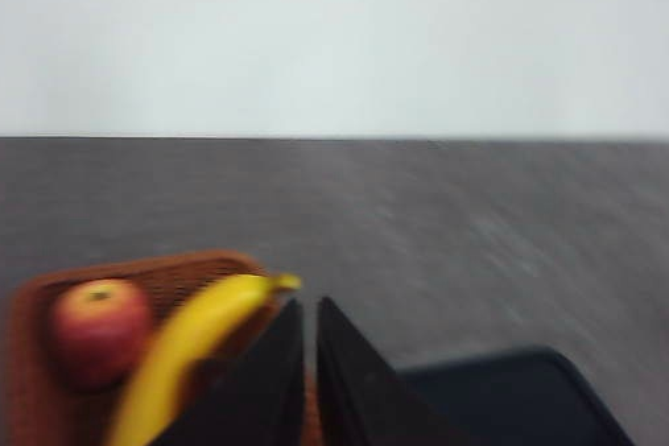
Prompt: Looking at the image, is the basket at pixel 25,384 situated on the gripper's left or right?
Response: Left, I think.

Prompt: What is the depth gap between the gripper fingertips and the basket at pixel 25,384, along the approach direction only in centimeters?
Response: It's 21.7 centimeters.

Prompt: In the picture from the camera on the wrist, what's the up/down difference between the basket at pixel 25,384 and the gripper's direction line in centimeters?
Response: Looks like 19.8 centimeters down.

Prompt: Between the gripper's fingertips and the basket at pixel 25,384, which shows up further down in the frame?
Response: In the frame, the basket at pixel 25,384 appears further down.

